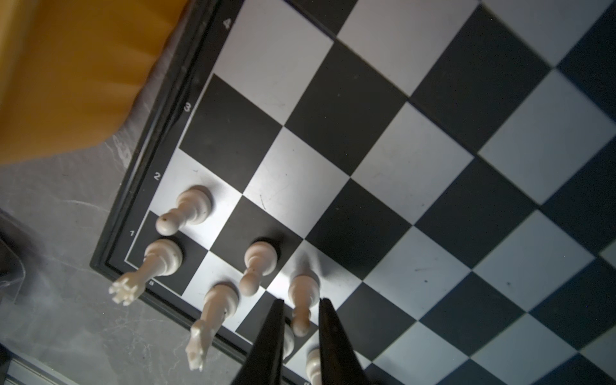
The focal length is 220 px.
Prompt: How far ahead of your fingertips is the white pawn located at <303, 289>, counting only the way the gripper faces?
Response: 0.3 inches

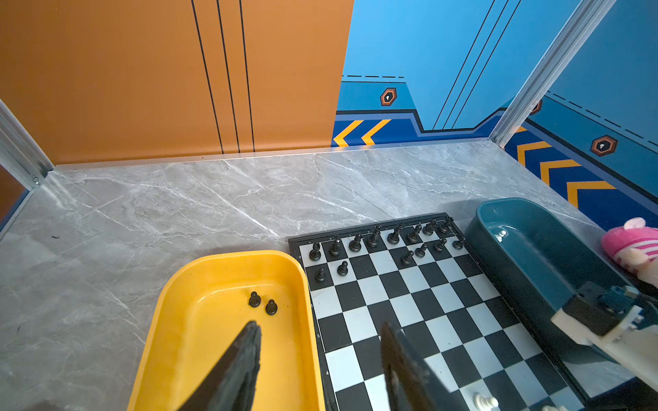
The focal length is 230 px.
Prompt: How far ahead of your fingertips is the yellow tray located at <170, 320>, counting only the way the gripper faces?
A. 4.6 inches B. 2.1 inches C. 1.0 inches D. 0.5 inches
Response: A.

